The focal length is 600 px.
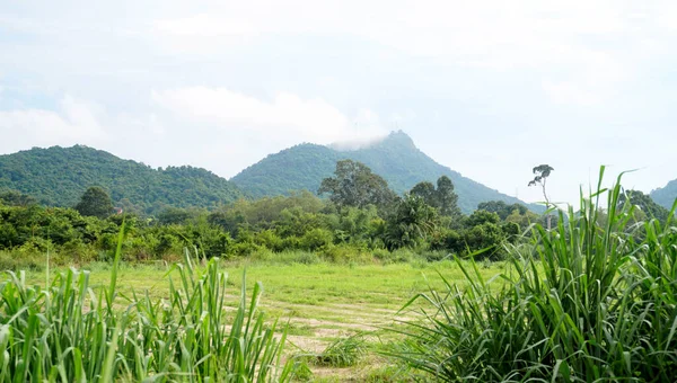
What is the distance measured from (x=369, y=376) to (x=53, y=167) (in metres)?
67.2

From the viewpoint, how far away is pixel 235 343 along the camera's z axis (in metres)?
2.16

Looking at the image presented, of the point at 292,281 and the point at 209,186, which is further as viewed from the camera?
the point at 209,186

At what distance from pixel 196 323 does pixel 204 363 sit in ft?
0.50

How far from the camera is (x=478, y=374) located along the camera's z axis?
8.06 feet

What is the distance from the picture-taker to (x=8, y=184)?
57.1 meters

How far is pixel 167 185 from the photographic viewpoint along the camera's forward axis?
2714 inches

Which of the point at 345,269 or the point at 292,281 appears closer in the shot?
the point at 292,281

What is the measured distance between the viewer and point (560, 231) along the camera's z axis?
2.39 meters

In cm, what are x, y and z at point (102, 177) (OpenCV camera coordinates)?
(-2626, -157, 6700)

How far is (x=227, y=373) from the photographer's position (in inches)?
83.0

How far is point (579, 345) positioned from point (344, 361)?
2305 millimetres

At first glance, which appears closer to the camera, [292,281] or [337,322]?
[337,322]

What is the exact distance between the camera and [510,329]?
92.0 inches

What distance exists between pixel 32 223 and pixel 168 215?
23993 millimetres

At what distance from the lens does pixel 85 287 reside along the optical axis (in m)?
1.99

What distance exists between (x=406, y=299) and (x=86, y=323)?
8240 millimetres

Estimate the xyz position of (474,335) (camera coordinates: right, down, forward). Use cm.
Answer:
(56, 60, 250)

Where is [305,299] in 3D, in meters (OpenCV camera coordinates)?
(-0.53, 1.73, 9.66)

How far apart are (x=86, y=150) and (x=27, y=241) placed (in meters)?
56.1

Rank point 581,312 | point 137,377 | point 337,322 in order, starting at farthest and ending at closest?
point 337,322 → point 581,312 → point 137,377

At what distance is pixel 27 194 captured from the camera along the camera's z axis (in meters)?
52.8

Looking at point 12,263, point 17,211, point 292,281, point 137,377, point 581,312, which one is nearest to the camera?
point 137,377
